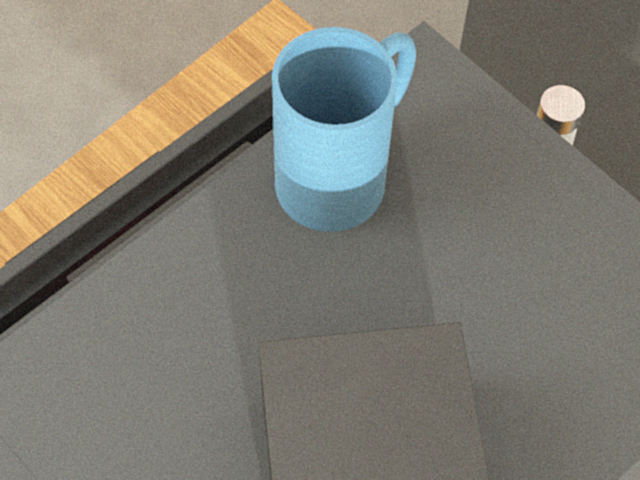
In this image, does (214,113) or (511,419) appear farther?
(214,113)

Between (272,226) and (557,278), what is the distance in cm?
16.7

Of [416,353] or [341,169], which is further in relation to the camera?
[341,169]

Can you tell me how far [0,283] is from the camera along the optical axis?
91.0 cm

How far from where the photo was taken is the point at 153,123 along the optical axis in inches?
45.21

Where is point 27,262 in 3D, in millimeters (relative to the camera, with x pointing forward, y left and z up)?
(918, 208, -16)

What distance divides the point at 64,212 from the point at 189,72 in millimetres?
178

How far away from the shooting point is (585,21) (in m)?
1.473

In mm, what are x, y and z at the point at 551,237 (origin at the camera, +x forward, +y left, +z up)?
(750, -135, 1)

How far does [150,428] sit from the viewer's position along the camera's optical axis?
690 mm

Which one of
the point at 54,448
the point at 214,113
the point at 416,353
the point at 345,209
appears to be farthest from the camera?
the point at 214,113

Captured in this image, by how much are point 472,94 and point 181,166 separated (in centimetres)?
27.3

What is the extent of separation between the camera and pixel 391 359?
0.633 metres

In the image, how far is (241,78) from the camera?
1.173 meters

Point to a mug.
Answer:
(336, 92)

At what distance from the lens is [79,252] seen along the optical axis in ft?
3.118

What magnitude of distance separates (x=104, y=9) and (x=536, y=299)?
4.922 ft

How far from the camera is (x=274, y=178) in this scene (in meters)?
0.765
